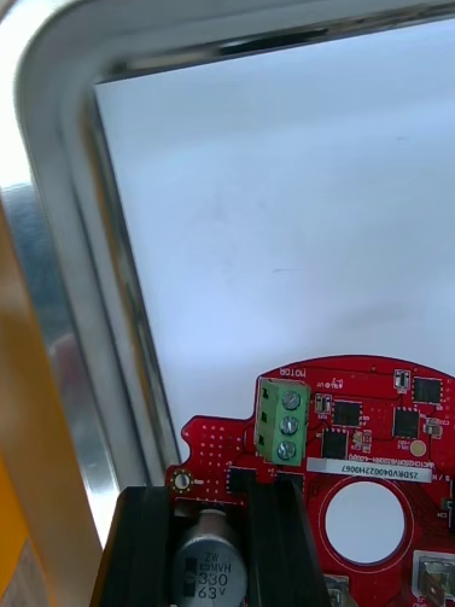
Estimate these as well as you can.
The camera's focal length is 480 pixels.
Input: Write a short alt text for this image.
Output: A red circuit board with a green terminal block lies on a white surface inside a shiny metal tray.
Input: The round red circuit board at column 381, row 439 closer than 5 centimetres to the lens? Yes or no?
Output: no
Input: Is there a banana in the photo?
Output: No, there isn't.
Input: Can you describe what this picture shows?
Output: Seen from above, a red circuit board with a round hole, dark chips and a green screw terminal sits at the lower right on a white surface with a shiny metal rim, with dark gripper fingers at the bottom edge.
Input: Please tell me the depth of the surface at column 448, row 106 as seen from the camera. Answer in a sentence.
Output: Seen from the camera, the surface at column 448, row 106 lies at a depth of 14.9 centimetres.
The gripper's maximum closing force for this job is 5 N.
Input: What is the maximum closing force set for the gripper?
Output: 5 N
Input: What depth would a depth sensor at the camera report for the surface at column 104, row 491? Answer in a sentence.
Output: The camera sees the surface at column 104, row 491 at a depth of 14.9 centimetres.
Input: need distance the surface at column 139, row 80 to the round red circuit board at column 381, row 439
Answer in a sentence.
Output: The Euclidean distance from the surface at column 139, row 80 to the round red circuit board at column 381, row 439 measures 12.1 centimetres.
